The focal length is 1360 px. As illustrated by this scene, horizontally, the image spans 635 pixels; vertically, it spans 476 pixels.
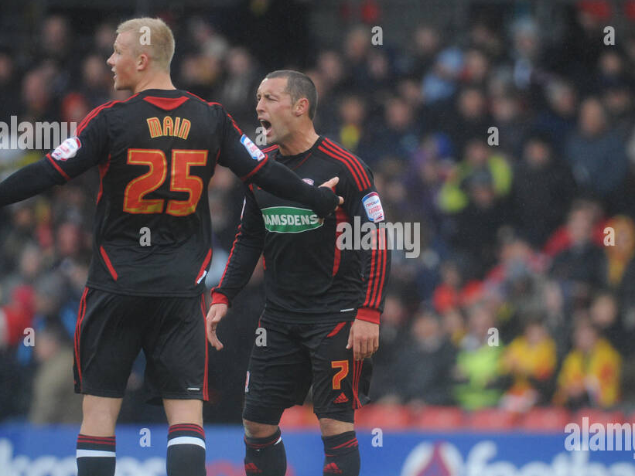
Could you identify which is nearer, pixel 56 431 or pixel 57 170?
pixel 57 170

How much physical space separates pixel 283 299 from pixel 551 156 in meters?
7.65

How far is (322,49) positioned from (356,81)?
59.3 inches

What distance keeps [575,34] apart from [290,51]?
3.24m

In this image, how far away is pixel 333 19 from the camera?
683 inches

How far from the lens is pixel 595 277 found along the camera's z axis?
1351 cm

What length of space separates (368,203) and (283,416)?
21.7 feet

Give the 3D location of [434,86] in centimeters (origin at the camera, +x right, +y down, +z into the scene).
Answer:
(131, -171, 1525)

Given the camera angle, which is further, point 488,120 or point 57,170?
point 488,120

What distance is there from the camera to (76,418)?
13.3m

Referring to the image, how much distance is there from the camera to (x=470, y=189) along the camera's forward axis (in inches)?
564

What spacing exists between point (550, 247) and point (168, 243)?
8.10 metres

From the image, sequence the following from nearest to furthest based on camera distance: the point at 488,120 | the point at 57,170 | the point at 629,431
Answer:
the point at 57,170 → the point at 629,431 → the point at 488,120

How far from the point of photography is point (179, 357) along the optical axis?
262 inches

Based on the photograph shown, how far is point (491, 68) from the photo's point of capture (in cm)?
1534

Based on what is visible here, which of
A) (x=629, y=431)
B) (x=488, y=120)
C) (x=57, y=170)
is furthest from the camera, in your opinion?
(x=488, y=120)

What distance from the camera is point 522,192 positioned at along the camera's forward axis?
14.2m

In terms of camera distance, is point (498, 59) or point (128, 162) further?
point (498, 59)

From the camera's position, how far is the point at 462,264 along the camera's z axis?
558 inches

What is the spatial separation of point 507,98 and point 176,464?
915 centimetres

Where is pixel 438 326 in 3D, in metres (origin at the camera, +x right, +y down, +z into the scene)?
(1.20, 0.88, 13.35)

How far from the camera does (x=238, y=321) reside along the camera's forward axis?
12341 mm

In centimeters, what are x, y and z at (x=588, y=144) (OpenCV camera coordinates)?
(290, -101, 1445)
